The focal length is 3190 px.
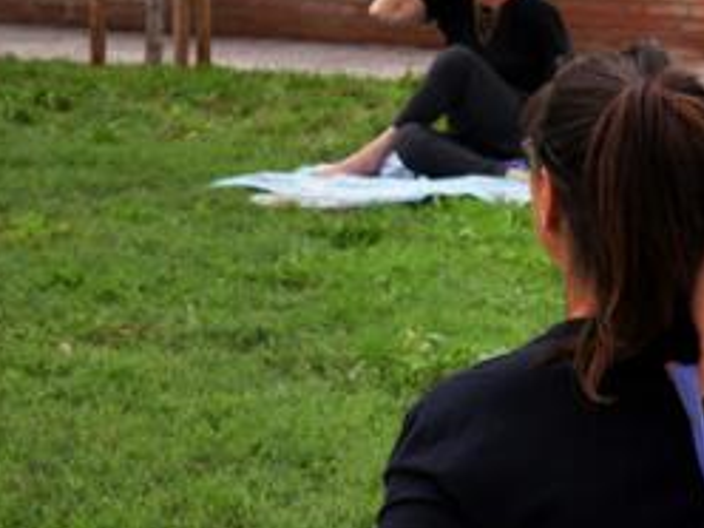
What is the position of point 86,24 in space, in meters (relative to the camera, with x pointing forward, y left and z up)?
(20.87, 1.74, 1.57)

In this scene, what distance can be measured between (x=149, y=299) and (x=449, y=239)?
1443 millimetres

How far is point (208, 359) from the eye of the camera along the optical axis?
8893 mm

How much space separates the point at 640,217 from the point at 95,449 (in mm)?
4535

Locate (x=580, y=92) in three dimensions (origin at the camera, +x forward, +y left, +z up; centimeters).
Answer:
(337, -24, 18)

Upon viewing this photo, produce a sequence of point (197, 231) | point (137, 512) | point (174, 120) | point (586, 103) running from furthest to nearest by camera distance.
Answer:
point (174, 120), point (197, 231), point (137, 512), point (586, 103)

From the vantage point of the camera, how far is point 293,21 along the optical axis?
19.9 meters

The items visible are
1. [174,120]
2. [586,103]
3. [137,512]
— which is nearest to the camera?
[586,103]

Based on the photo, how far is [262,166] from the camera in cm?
1280

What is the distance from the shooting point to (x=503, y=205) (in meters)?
11.6

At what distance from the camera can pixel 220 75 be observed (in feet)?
49.9

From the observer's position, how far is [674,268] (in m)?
3.37

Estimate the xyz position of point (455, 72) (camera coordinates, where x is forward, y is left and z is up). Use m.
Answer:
(12.25, -0.40, 0.73)

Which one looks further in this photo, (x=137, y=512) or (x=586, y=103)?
(x=137, y=512)

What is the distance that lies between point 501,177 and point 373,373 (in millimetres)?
3525

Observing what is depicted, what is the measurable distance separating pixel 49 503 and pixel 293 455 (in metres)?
0.73

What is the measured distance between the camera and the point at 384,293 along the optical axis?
987 cm

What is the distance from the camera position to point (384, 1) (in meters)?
12.6

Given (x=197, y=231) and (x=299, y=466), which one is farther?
(x=197, y=231)

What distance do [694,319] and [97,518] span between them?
12.7ft

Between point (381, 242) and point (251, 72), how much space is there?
4637 millimetres

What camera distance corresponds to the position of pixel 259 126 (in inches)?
547
